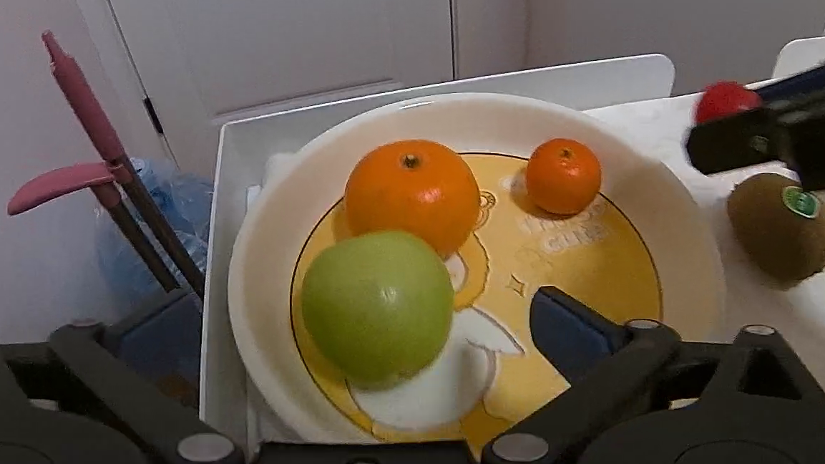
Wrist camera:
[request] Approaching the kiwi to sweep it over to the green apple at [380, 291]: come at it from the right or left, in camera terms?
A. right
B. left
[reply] A
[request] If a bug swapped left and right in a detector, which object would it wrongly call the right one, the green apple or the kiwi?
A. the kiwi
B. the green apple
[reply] B
